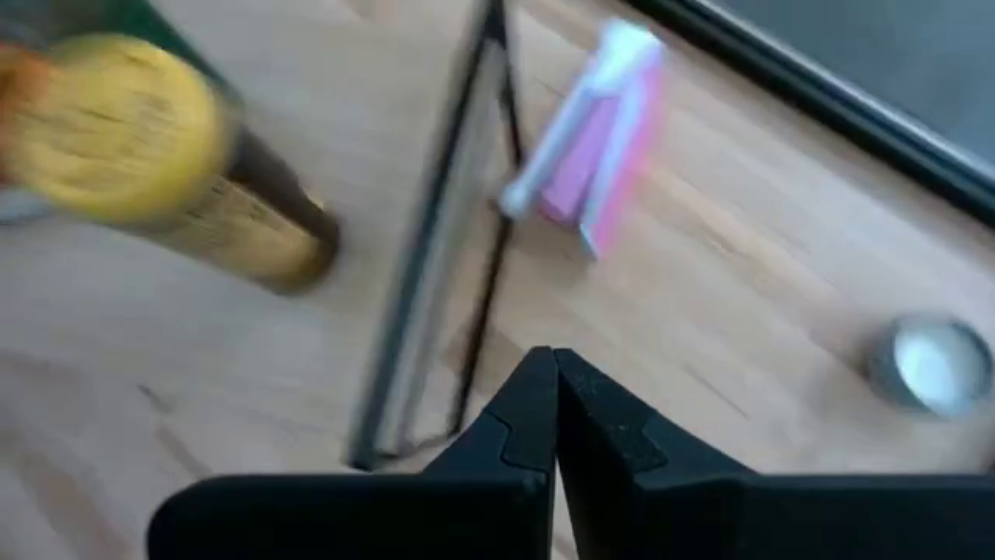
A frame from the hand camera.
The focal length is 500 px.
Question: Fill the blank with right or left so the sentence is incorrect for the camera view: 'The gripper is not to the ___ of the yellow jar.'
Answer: right

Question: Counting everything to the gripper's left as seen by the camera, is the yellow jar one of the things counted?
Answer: yes

